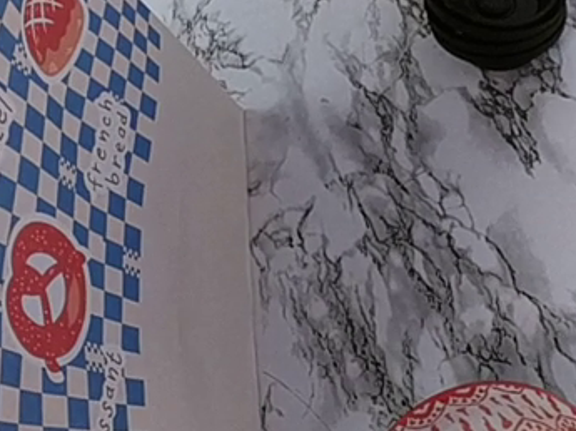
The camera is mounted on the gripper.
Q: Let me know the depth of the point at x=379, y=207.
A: 33.8 centimetres
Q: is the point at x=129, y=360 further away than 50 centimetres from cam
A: no
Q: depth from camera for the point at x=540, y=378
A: 27.0 centimetres
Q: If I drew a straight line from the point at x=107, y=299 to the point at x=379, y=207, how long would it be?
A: 17.4 centimetres
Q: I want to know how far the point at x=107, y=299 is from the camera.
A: 22.9 centimetres
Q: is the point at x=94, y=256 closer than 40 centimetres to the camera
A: yes
